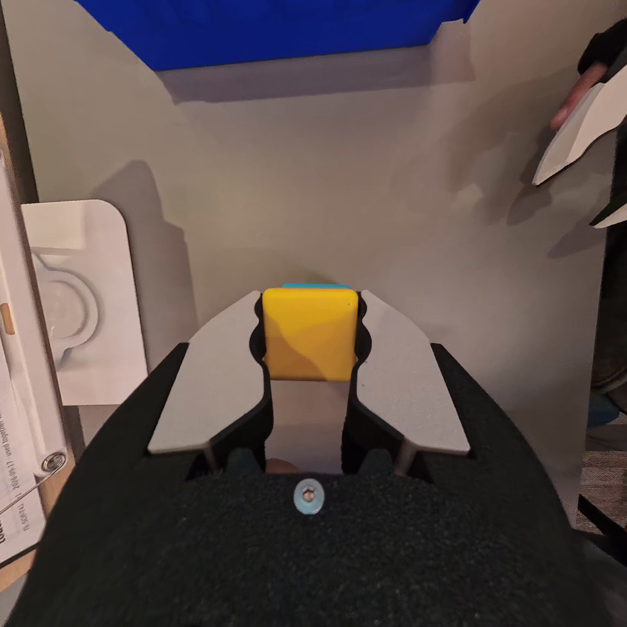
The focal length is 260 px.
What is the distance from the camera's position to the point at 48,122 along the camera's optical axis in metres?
0.268

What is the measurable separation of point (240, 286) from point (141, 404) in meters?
0.222

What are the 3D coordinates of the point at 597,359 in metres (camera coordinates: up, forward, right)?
(-0.065, 0.372, 0.402)

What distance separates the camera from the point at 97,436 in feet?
0.207

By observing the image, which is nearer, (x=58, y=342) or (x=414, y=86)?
(x=414, y=86)

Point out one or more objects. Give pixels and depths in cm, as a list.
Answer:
- yellow cube (310, 334): 11.4 cm

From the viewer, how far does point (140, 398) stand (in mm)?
72

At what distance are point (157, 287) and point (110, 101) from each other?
0.615 feet

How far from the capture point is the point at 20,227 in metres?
0.159

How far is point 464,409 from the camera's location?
0.069 m

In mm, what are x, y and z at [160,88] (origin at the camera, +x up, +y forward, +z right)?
(221, 258, -150)

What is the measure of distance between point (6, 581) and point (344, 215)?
1.200 ft

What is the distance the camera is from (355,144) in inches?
10.11

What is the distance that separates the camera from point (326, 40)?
22.9 centimetres

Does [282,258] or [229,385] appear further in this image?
[282,258]

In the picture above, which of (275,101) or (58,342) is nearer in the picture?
(275,101)

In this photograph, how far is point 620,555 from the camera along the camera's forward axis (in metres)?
0.268

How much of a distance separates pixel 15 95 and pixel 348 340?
42.3 centimetres
